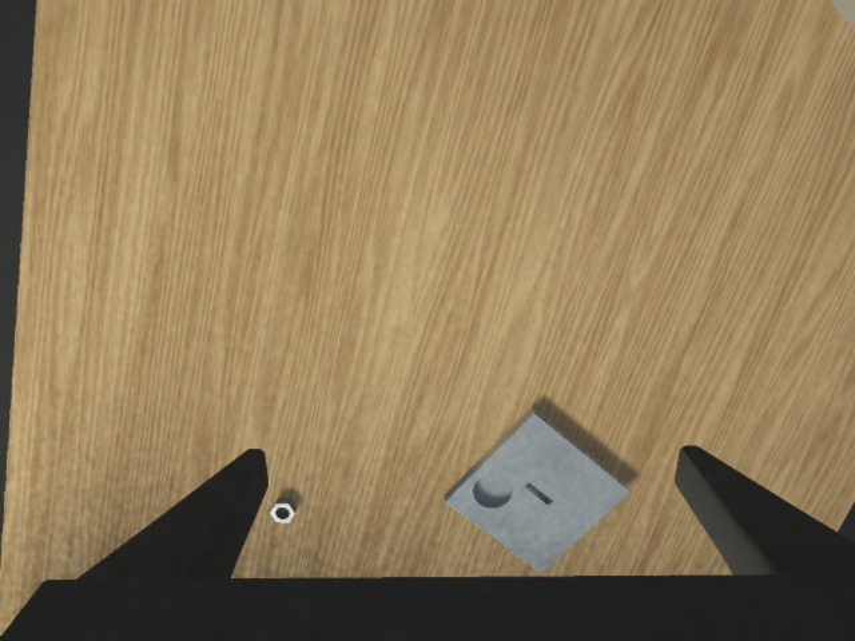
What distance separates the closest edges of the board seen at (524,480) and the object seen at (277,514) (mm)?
around 112 millimeters
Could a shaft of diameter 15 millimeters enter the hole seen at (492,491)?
yes
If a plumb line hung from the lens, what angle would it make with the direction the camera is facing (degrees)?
around 17°
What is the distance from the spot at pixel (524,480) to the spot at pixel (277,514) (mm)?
around 185 millimeters
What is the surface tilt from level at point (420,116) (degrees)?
around 0°
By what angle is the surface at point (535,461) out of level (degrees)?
around 0°
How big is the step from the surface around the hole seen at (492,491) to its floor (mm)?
around 7 millimeters
